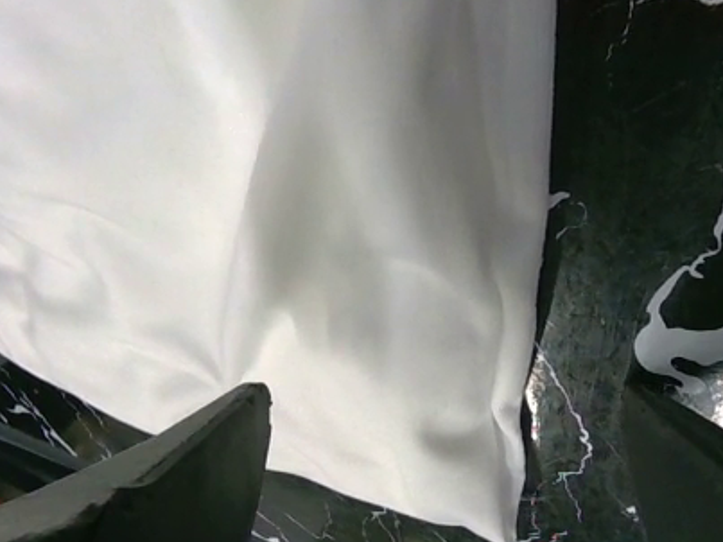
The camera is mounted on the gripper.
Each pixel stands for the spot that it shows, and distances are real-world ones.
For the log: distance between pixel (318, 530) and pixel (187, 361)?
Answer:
118 millimeters.
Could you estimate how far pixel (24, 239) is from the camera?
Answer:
203 millimeters.
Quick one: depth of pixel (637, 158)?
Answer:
110 millimeters.
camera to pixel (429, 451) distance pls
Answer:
162 millimeters.
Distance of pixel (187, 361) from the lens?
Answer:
191 millimeters.
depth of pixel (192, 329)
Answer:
182 millimeters.
